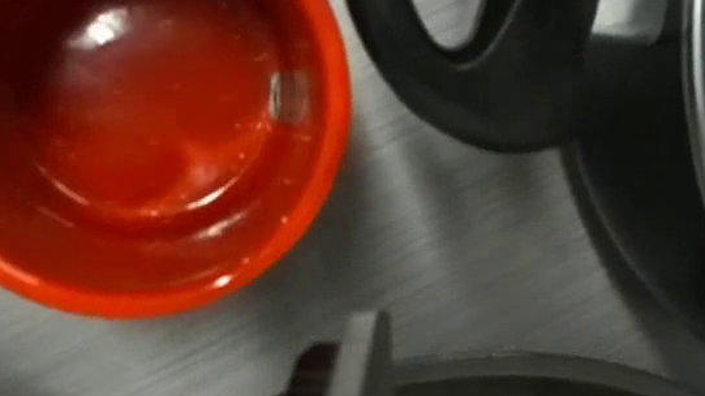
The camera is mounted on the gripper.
Question: Distance between the point at x=670, y=325 and the small red mug at x=116, y=90 please
In centimetres, please.
Answer: about 18.7 cm

Question: i need the depth for the small red mug at x=116, y=90
In centimetres, please.
Answer: about 27.7 cm

Question: Where along the depth axis is the point at x=597, y=183, counting from the camera? In centimetres, please.
Answer: about 26.1 cm

Question: How distant is the point at x=408, y=199 from the point at x=256, y=327? In centimetres, please.
Answer: about 6.0 cm

Question: The point at x=408, y=199: more than 20 cm from the lens or not?
Answer: yes

Question: Work out how far the point at x=256, y=327 is from the camera's viewpoint. In centimetres, please.
Answer: about 29.2 cm

Question: how far away is the point at x=431, y=391 from the point at x=588, y=223
In centimetres, please.
Answer: about 8.0 cm

